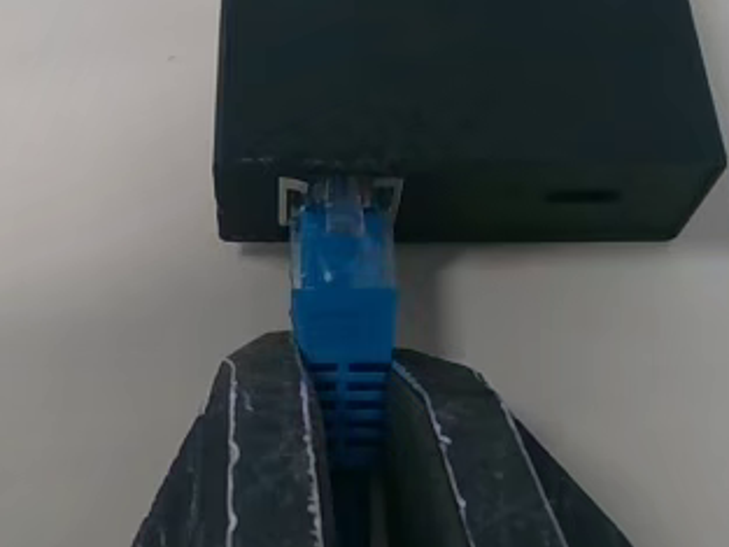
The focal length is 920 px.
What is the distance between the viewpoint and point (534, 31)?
4.11 inches

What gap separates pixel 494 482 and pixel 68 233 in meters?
0.07

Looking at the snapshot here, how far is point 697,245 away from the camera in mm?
115

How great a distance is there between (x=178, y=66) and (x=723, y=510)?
0.280ft

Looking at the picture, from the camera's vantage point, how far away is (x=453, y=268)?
11.3 cm

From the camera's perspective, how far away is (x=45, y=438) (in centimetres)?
10.0

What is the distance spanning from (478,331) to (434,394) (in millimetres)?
29

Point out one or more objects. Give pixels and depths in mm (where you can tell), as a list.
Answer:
- small black box [459, 52]: 102 mm
- blue Ethernet cable [341, 294]

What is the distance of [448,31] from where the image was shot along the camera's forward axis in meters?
0.10

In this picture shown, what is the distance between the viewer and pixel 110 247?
112 millimetres

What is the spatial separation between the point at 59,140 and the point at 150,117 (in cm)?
1.2

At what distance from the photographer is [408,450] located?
0.260 feet

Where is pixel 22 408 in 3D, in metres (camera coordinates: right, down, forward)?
(-0.039, 0.015, 0.102)

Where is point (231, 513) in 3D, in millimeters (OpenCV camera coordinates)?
(-9, 17, 64)

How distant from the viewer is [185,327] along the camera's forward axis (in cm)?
10.8
